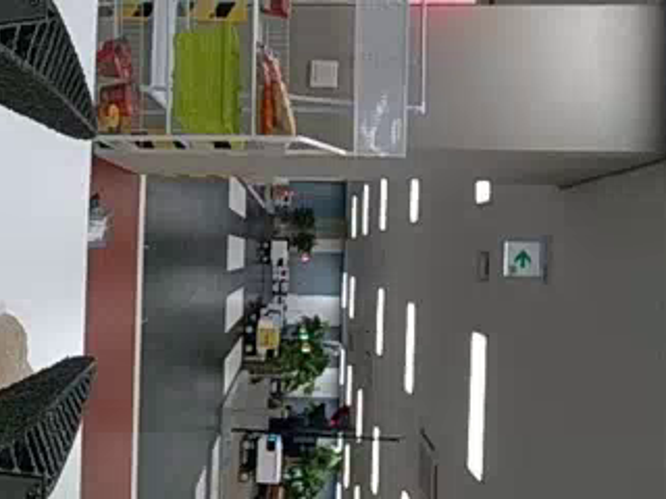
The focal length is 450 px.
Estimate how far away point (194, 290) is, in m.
4.72
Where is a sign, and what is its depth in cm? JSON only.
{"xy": [521, 252], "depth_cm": 292.9}
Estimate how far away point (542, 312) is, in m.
2.99
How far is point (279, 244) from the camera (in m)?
10.95
